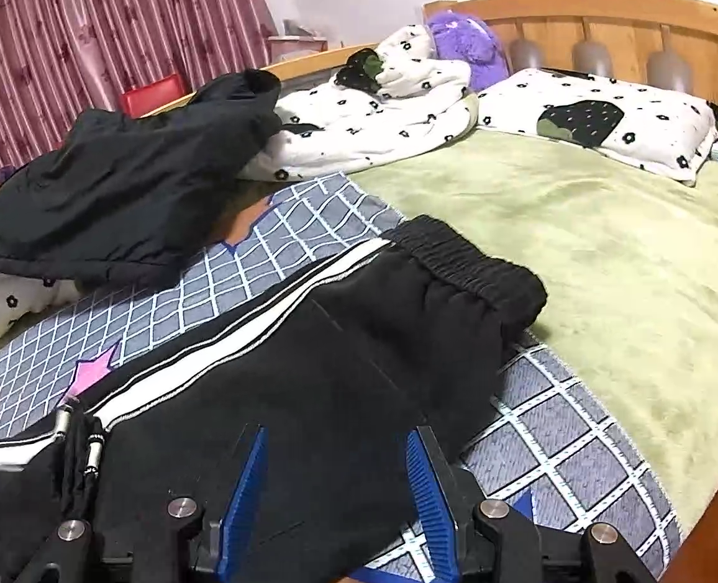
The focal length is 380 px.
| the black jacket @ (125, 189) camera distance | 473 millimeters |
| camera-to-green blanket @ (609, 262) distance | 317 millimeters |
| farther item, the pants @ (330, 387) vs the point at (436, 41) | The point at (436, 41) |
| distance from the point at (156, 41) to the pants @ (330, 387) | 2502 millimeters |
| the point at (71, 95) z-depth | 1595 millimeters |
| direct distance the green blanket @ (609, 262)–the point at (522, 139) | 503 millimeters |
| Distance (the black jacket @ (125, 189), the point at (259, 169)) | 274 millimeters |
